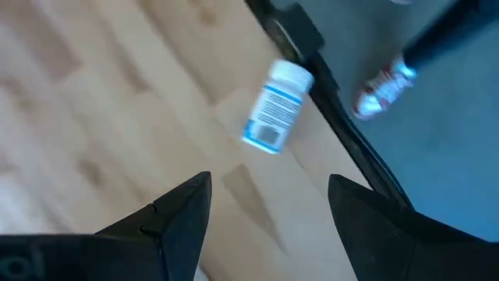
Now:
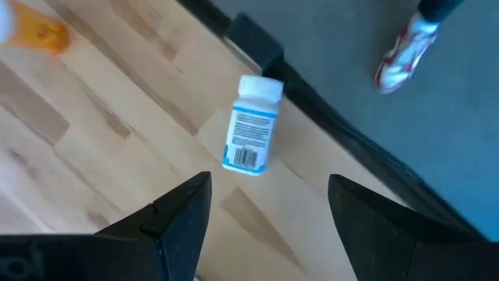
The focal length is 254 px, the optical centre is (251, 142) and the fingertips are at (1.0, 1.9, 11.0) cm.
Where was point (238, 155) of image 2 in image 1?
[262, 132]
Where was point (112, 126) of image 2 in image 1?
[130, 78]
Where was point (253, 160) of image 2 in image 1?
[273, 139]
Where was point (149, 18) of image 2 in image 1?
out of view
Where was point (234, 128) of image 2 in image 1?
[263, 106]
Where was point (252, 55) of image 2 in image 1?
[297, 42]
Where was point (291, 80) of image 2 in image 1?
[323, 75]
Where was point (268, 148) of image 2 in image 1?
[289, 131]
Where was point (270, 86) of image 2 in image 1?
[303, 75]
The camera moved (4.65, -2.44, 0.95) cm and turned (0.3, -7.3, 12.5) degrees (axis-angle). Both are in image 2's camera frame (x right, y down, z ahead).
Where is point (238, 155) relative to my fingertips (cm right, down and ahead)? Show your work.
In image 1: (262, 132)
Lens distortion: small
Corrected for the turn = (262, 132) rotated by (-0.3, 7.3, -12.5) degrees = (292, 127)
Parallax in x = 292 − 238 = 54 px
Pixels from centre = 292 − 251 = 41 px
Depth = (focal length × move right − pixels from centre × move ahead) ÷ parallax = (254 × 4.65 − 41 × 0.95) ÷ 54 = (1181.1 − 38.95) ÷ 54 = 1142.15 ÷ 54 = 21.2 cm
Right of the camera = (x − centre x) × depth ÷ focal length = (238 − 251) × 21.2 ÷ 254 = -1.1 cm
Down from the camera = (y − centre y) × depth ÷ focal length = (155 − 142) × 21.2 ÷ 254 = 1.1 cm
From the fingertips = (right, down, depth) − fingertips = (-1.1, 1.1, 21.2) − (1.0, 1.9, 11.0) = (-2.1, -0.8, 10.2) cm
Is that point where the fingertips would close? no
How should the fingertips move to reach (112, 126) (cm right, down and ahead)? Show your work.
In image 1: (130, 78)
Lens distortion: small
Corrected for the turn = (130, 78) rotated by (-0.3, 7.3, -12.5) degrees = (157, 106)
Parallax in x = 157 − 112 = 45 px
Pixels from centre = 157 − 251 = -94 px
Depth = (focal length × move right − pixels from centre × move ahead) ÷ parallax = (254 × 4.65 − (-94) × 0.95) ÷ 45 = (1181.1 − (-89.3)) ÷ 45 = 1270.4 ÷ 45 = 28.2 cm
Right of the camera ≈ -15.6 cm
Down from the camera ≈ -1.8 cm
From the fingertips = (right, down, depth) − fingertips = (-15.6, -1.8, 28.2) − (1.0, 1.9, 11.0) = (-16.6, -3.7, 17.2) cm
Is that point where the fingertips would close? no
